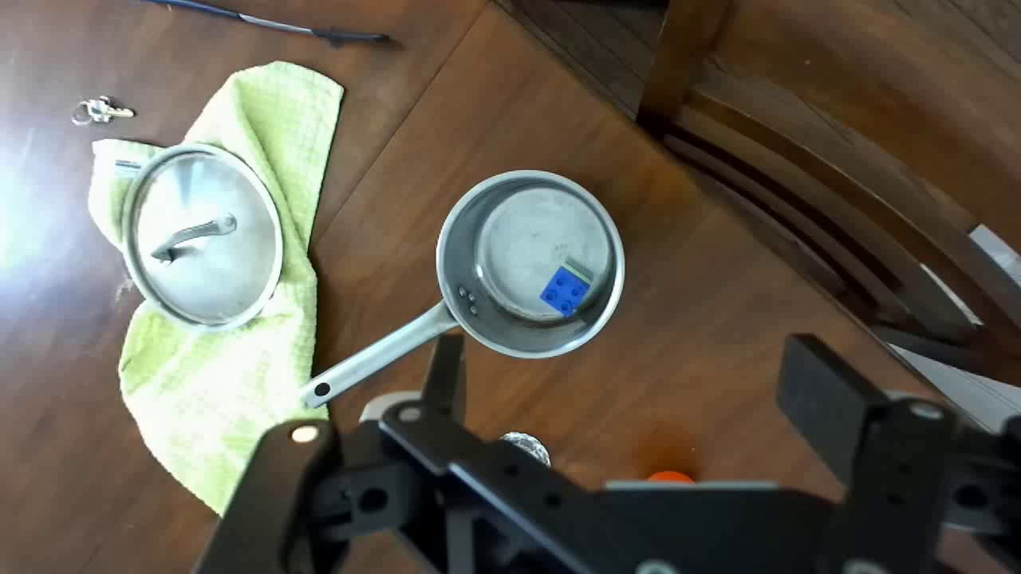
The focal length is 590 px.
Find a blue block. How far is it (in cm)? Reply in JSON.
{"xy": [565, 292], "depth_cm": 50.1}
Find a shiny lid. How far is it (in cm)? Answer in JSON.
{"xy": [203, 245], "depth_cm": 58.9}
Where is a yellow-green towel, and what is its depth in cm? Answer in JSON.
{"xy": [210, 383], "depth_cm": 61.3}
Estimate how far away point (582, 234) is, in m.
0.524
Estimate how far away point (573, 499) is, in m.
0.086
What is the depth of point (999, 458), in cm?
11.0
